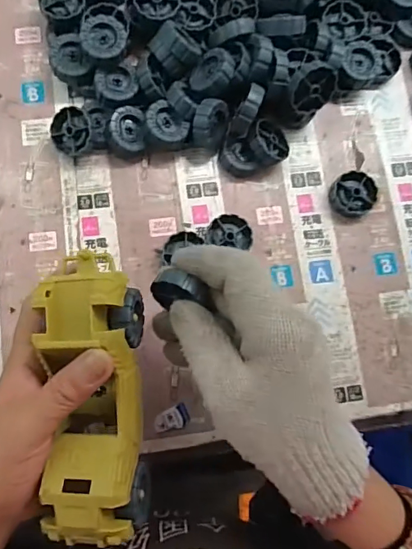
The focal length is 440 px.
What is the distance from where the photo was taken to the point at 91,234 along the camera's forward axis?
37.1 cm

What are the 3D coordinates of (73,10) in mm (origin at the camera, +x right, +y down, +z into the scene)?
(-115, -225, 380)

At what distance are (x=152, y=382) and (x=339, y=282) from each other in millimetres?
184

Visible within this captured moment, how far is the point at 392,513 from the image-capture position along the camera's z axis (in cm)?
27.4

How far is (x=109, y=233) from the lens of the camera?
37.4cm

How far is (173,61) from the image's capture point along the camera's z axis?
1.234 ft

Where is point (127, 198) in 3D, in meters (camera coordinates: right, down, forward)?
(-0.070, -0.065, 0.383)

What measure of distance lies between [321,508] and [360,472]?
0.029 metres

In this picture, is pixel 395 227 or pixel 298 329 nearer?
pixel 298 329

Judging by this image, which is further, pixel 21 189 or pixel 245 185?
pixel 245 185

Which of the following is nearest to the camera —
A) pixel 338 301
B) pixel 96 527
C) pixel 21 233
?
pixel 96 527

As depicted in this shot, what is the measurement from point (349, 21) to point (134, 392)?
0.379 m

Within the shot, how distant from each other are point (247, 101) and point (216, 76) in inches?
1.32

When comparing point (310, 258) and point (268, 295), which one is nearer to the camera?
point (268, 295)

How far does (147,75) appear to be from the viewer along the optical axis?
0.371 m

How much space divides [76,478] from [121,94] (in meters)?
0.298

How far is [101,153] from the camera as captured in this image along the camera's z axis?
38.4cm

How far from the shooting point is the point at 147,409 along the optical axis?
354mm

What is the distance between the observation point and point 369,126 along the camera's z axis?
0.439 meters

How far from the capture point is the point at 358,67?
1.392 feet

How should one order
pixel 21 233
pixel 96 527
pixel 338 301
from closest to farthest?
pixel 96 527, pixel 21 233, pixel 338 301

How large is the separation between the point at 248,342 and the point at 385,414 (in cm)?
20.4

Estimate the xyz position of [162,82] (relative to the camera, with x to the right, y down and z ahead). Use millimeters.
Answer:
(-39, -163, 385)
